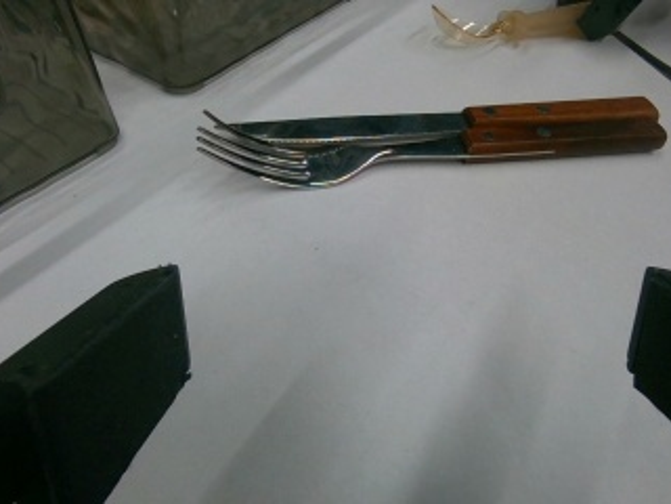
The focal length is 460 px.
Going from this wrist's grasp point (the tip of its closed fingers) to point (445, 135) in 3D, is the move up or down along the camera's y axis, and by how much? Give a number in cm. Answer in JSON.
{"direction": "up", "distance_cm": 5.7}

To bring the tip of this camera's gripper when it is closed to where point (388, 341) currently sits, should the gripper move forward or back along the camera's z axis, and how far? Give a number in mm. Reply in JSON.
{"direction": "forward", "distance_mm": 27}

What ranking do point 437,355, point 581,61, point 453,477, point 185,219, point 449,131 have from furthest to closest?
point 581,61 > point 449,131 > point 185,219 > point 437,355 > point 453,477

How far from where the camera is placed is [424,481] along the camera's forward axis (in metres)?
0.12

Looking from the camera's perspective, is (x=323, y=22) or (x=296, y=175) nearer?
(x=296, y=175)

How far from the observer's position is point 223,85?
8.50 inches

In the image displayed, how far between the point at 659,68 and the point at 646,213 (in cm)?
13.2

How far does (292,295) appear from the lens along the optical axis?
149 mm

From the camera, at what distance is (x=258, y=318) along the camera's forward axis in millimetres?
143

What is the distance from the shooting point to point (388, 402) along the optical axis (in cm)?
12.8

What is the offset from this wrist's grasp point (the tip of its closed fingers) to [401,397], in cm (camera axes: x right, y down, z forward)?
(0.1, 3.4, 1.6)

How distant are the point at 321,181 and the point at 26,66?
0.329ft

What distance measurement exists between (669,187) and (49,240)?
0.805 feet

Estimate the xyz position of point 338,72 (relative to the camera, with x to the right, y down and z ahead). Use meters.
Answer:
(0.002, -0.090, 0.229)

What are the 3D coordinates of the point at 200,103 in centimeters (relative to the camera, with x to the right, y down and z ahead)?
(-6.0, -6.6, 20.7)

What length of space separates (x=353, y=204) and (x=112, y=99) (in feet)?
0.39

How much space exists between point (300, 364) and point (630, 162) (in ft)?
0.57

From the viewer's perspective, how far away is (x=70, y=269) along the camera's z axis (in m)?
0.15

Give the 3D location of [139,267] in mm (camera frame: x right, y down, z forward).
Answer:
(-63, 5, 153)

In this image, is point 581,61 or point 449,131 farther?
point 581,61

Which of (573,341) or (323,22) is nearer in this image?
(573,341)

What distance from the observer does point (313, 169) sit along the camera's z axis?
0.592 feet

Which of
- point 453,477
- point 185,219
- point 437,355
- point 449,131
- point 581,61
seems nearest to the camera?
point 453,477

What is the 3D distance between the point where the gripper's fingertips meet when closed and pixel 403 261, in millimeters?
47

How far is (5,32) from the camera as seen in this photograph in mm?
138

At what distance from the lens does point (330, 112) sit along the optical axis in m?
0.21

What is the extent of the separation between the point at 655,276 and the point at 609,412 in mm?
73
